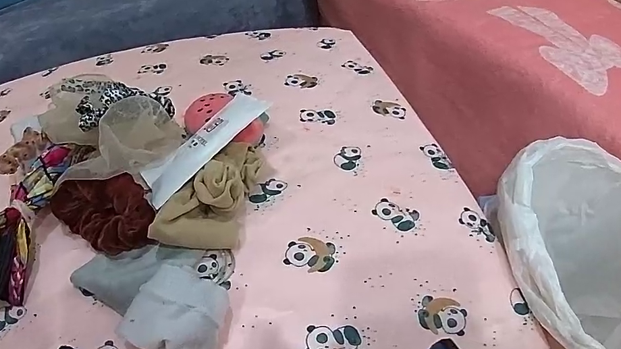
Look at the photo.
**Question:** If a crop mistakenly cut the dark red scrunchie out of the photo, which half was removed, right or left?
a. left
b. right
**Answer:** a

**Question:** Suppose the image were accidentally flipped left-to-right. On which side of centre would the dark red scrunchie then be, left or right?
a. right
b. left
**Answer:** a

